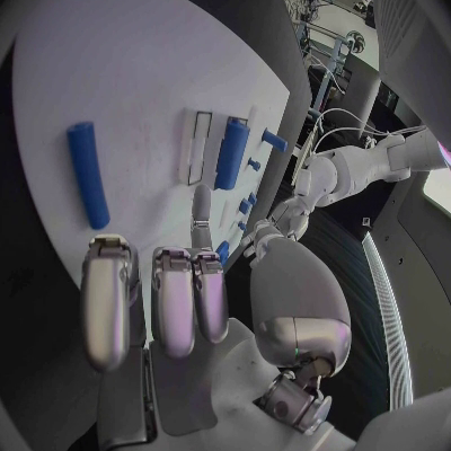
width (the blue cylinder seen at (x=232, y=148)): 0.023 m
